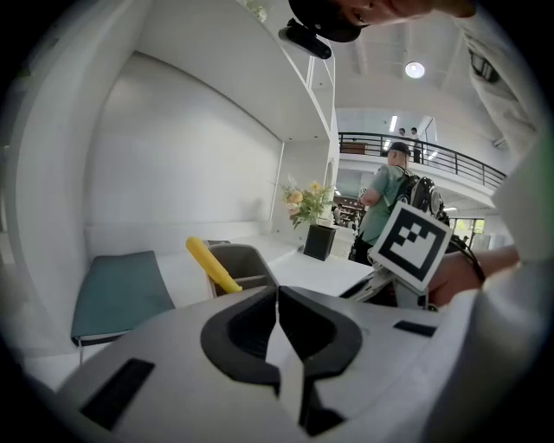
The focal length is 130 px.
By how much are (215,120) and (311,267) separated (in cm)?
56.2

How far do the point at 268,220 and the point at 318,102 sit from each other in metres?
0.669

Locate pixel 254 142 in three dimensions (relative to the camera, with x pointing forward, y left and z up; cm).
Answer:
(48.9, 9.4, 32.5)

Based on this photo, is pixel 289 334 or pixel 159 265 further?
pixel 159 265

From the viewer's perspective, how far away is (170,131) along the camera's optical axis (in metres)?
0.243

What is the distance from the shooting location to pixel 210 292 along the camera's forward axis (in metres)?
0.130

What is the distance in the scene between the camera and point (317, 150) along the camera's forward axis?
0.548 m

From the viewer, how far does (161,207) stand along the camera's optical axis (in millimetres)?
277

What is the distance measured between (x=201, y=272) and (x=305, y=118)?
0.581 meters

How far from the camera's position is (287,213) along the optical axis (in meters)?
0.646

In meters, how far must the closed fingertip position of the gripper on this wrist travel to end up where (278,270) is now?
0.249

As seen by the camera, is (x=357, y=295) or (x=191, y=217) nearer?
(x=357, y=295)

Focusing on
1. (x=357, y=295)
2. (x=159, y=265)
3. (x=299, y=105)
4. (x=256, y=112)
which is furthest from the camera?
(x=256, y=112)

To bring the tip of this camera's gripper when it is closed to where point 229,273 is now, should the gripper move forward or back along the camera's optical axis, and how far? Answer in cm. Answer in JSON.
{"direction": "forward", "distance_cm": 11.1}

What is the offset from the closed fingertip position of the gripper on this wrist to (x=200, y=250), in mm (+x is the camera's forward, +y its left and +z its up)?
(31, 99, 18)

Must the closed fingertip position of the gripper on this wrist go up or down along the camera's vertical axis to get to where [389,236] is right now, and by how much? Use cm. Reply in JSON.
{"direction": "up", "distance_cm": 3.9}

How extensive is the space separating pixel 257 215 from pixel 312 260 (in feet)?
1.061

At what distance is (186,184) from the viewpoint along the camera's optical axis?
12.71 inches

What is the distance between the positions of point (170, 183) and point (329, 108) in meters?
0.716

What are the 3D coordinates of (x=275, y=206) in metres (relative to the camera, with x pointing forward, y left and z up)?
(0.681, 0.005, 0.076)

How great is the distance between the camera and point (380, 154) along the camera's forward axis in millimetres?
3222

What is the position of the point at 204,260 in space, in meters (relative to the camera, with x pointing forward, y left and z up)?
(0.139, 0.084, -0.047)

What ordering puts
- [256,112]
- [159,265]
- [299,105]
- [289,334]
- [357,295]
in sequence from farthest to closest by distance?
[256,112] > [299,105] > [159,265] > [357,295] > [289,334]

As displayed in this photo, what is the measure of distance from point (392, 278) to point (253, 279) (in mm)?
171

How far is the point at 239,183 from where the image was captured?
483 mm

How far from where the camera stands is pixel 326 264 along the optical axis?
44.3cm
